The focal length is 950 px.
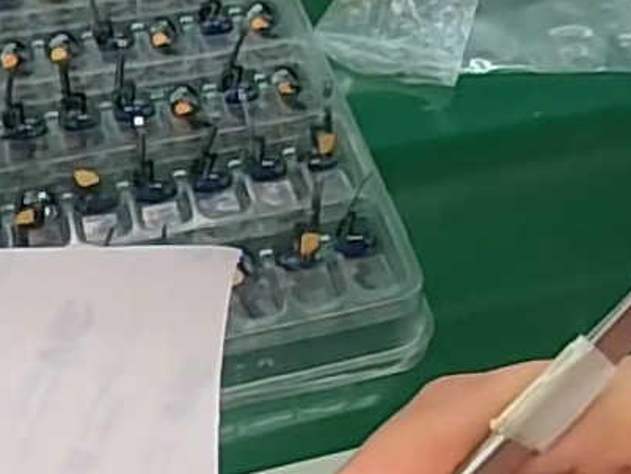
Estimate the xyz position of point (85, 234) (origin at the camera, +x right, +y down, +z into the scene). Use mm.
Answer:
(-93, -1, 381)

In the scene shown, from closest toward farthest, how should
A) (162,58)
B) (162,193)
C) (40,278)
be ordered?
1. (40,278)
2. (162,193)
3. (162,58)

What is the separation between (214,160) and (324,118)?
0.169 ft

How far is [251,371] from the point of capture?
35.8cm

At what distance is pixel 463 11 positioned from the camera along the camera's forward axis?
0.492 m

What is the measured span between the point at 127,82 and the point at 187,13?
59mm

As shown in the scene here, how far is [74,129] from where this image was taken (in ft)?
1.352

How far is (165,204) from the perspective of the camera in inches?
15.37

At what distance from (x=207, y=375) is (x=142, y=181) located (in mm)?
221

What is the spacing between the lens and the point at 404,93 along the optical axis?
1.576 feet

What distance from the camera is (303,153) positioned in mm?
413

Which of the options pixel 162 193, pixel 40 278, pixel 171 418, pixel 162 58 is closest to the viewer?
pixel 40 278

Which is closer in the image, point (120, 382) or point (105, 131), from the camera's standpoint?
point (120, 382)

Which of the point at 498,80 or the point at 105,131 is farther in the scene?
the point at 498,80

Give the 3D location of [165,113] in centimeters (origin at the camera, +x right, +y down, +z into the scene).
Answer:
(-6.7, -5.6, 42.3)

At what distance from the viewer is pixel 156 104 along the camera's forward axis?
0.424 meters

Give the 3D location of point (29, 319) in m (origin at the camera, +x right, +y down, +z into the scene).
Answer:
(-0.050, 0.015, 0.164)

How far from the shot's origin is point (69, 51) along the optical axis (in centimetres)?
43.9

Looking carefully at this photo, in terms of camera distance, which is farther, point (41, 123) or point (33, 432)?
point (41, 123)

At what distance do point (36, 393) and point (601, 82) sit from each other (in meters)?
0.375

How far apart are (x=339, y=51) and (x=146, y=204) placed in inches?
6.06

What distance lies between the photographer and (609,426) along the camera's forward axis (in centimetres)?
16.8

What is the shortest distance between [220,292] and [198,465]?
0.036 m
